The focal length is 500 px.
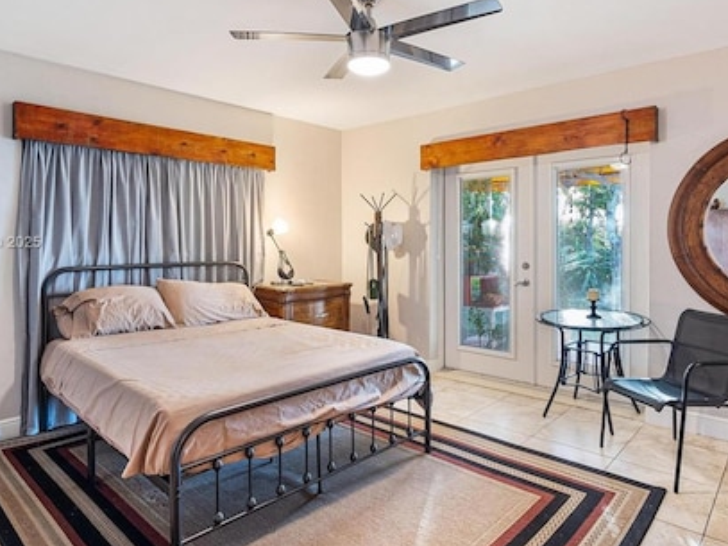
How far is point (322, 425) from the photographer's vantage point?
255 cm

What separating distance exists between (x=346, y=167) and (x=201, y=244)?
6.38 ft

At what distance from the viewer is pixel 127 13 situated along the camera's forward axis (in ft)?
9.13

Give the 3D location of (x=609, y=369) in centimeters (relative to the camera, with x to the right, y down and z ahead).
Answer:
(195, 76, 392)

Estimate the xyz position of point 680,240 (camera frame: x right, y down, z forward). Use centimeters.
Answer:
(219, -23, 334)

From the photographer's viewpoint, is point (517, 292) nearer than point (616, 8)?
No

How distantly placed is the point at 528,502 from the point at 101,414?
83.9 inches

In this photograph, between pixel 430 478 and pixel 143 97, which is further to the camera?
pixel 143 97

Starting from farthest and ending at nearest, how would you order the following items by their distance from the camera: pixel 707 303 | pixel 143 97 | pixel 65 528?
pixel 143 97 → pixel 707 303 → pixel 65 528

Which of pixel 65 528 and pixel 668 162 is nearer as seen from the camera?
pixel 65 528

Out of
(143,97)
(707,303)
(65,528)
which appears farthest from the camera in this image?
(143,97)

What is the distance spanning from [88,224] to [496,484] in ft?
10.8

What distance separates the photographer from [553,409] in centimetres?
385

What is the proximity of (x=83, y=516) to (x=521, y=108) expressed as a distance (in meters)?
4.06

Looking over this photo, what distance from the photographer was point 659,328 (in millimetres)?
3526

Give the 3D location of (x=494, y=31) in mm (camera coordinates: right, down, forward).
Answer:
(802, -1479, 2934)

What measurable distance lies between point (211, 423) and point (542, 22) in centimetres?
276

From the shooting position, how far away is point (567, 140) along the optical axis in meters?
3.83

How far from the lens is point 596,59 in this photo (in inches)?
133

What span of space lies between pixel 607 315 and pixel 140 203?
3.71 m

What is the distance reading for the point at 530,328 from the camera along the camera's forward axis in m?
4.38

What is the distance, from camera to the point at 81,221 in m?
3.74

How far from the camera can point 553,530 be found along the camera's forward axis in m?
2.30
